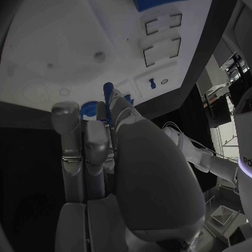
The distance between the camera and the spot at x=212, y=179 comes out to 899 millimeters.
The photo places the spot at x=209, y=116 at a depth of 1161 millimeters.
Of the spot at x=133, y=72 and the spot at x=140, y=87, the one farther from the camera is the spot at x=140, y=87.
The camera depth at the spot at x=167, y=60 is 178 millimeters.
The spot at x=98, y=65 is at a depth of 140 millimeters.
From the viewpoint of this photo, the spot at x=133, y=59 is 160 millimeters away.
